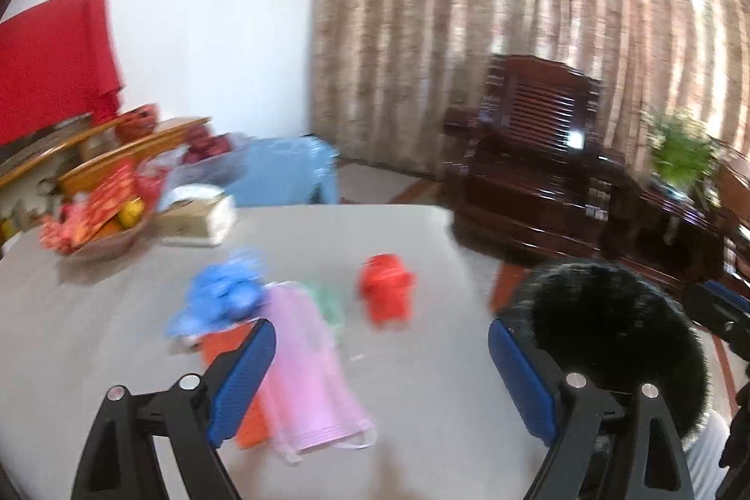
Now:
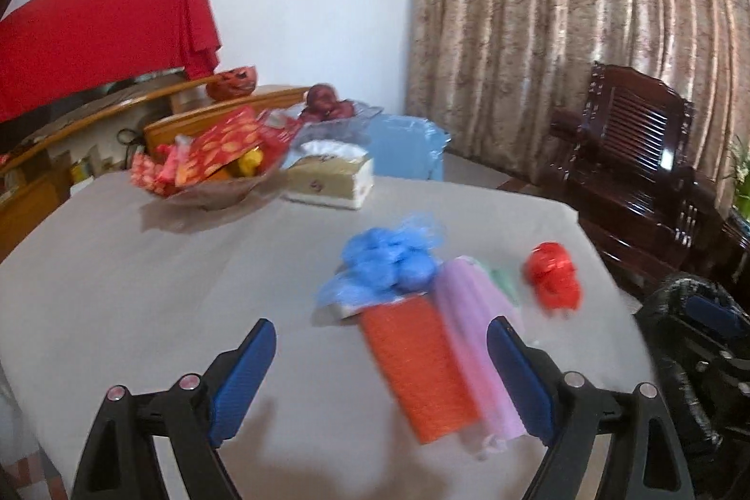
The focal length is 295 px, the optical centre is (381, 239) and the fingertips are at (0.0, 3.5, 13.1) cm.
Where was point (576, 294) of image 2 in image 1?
[406, 303]
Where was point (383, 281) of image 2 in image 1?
[210, 313]
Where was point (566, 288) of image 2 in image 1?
[393, 299]
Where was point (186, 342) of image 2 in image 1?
[86, 379]
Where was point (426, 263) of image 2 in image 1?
[250, 293]
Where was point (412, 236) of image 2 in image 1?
[237, 270]
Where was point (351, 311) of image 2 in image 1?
[195, 340]
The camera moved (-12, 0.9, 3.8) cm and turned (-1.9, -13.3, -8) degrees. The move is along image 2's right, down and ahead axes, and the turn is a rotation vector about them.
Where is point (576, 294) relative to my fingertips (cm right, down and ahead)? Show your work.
Same point in image 1: (406, 303)
Lens distortion: too large to triangulate
Depth ≈ 25.0 cm
Right of the camera ≈ 20.0 cm
Down from the camera ≈ 5.7 cm
From the fingertips = (right, down, depth) - fingertips = (20.0, 5.7, 25.0) - (0.0, 3.5, 13.1) = (20.0, 2.2, 11.9) cm
Would the fingertips close on that exact spot? no
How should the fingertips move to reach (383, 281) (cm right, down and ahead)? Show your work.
Same point in image 1: (210, 313)
Lens distortion: too large to triangulate
Depth ≈ 25.4 cm
Right of the camera = (x - centre x) × depth / focal length = (383 - 381) × 25.4 / 295 = 0.2 cm
Down from the camera = (y - centre y) × depth / focal length = (281 - 239) × 25.4 / 295 = 3.6 cm
From the fingertips = (right, down, depth) - fingertips = (0.2, 3.6, 25.4) - (0.0, 3.5, 13.1) = (0.2, 0.1, 12.3) cm
Would the fingertips close on that exact spot? no
